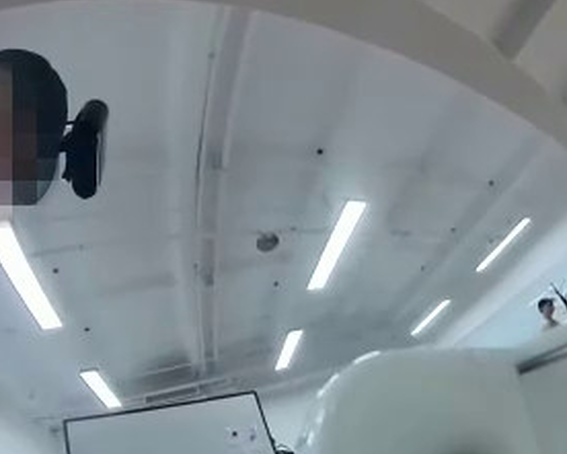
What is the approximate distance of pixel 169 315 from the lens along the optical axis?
12.631 feet

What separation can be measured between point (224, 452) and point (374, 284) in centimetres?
417.7

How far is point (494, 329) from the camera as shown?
4805 millimetres

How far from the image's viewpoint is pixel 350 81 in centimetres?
271.2

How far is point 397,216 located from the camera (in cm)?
414.0

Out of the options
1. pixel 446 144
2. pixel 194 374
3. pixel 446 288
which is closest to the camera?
pixel 446 144

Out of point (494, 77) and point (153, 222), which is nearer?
point (494, 77)

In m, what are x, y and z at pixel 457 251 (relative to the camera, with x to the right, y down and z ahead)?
(3.195, 0.321, 5.215)

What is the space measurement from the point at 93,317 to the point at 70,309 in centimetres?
29.3

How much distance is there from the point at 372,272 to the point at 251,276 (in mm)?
2052

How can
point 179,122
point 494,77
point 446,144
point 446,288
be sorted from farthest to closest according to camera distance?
point 446,288 > point 446,144 > point 179,122 > point 494,77

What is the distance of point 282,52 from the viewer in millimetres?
2409

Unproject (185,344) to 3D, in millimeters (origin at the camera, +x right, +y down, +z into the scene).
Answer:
(-1491, 1632, 4364)

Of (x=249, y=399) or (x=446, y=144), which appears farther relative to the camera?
(x=446, y=144)

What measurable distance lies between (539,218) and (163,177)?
18.956 feet

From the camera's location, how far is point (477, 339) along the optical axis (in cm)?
507.5

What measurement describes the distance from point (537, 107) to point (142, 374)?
557.5 centimetres

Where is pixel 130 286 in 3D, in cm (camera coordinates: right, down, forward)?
(-169.0, 56.9, 334.1)

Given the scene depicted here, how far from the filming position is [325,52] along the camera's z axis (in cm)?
248.3

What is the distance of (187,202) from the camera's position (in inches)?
115.35

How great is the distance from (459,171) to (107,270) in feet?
14.15

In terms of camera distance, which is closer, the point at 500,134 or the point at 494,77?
the point at 494,77

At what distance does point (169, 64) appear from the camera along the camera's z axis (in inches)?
86.19
